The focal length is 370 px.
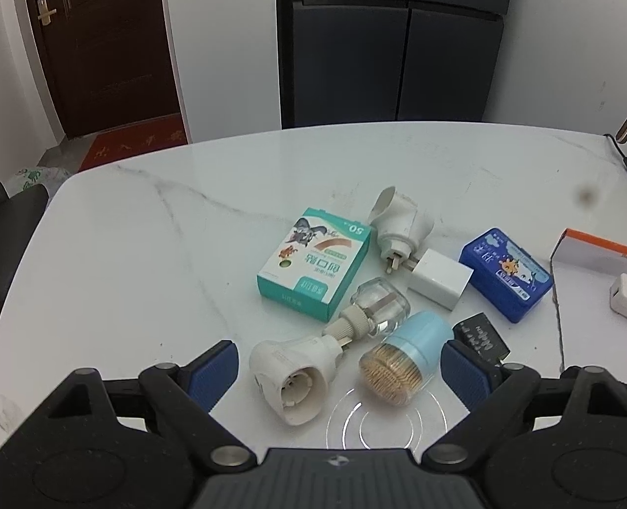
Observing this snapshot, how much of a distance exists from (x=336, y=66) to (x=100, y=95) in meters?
1.529

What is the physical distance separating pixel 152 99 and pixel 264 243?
6.494ft

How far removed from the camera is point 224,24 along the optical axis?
976mm

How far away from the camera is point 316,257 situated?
328 millimetres

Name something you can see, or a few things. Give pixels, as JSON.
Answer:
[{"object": "white plastic plug-in vaporiser socket", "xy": [293, 376]}]

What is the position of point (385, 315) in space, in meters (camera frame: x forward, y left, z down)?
(0.293, -0.058, 0.050)

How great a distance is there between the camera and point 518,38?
3.575 ft

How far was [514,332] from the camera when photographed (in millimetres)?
305

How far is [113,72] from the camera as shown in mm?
1714

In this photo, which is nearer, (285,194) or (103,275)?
(103,275)

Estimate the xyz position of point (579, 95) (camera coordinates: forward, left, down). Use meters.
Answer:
(0.888, -0.849, -0.530)

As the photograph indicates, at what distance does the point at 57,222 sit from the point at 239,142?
29.0 cm

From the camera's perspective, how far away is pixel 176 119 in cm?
197.4

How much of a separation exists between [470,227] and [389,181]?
117 mm

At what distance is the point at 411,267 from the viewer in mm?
342

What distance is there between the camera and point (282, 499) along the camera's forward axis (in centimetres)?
4.8

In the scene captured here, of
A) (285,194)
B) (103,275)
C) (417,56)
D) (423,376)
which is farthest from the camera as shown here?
(417,56)

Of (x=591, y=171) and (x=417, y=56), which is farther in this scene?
(x=417, y=56)
